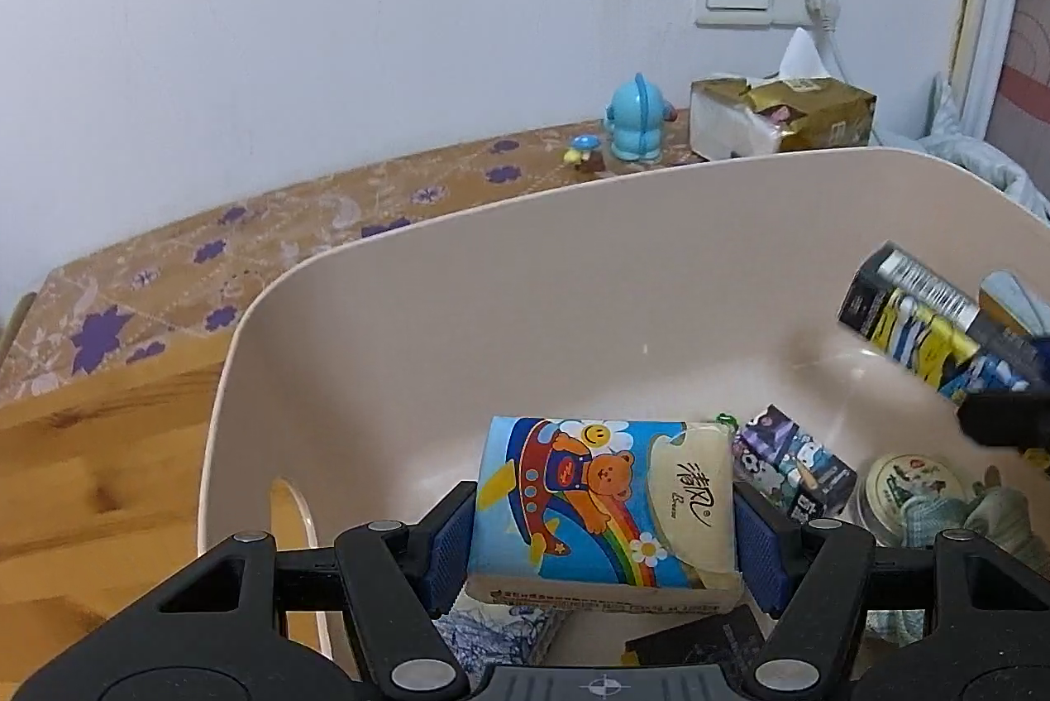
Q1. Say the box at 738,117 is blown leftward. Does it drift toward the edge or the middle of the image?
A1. the middle

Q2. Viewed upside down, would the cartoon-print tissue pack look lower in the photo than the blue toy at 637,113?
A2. no

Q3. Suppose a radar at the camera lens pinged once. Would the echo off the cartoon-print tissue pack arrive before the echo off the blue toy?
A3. yes

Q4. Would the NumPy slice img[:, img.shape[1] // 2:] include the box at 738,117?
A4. yes

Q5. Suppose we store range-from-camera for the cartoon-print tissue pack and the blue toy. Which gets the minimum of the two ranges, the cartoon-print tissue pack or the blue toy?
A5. the cartoon-print tissue pack

